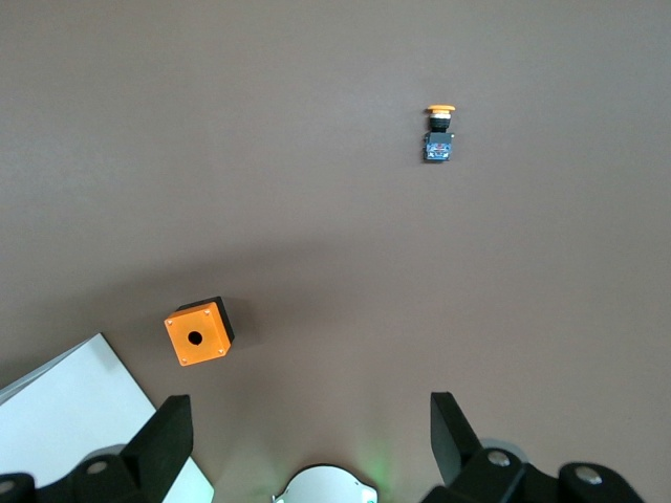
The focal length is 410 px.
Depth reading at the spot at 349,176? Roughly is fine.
62 cm.

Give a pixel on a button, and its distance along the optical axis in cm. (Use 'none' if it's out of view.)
440,135, 58 cm

